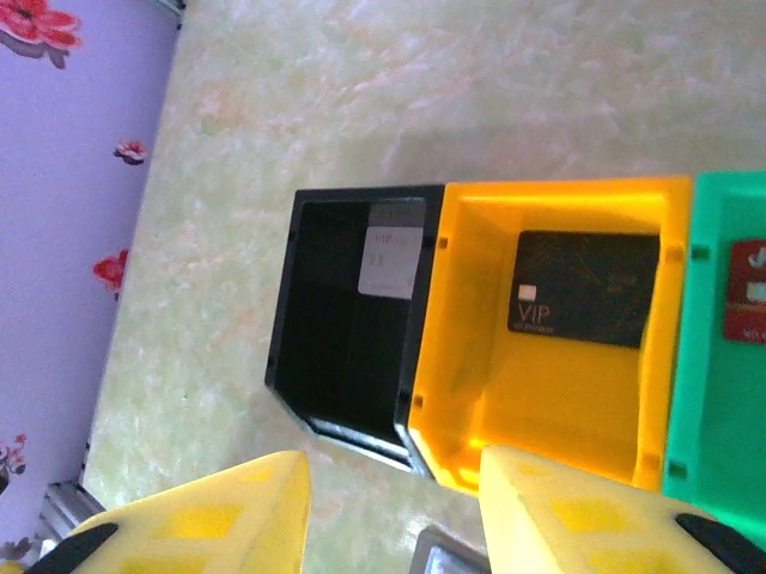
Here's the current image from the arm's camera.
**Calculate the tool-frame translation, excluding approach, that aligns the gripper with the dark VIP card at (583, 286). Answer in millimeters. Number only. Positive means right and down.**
118, 45

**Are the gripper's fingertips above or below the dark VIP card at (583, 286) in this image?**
below

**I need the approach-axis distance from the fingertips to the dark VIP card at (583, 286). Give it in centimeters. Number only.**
18.8

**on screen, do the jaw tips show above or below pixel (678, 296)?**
below

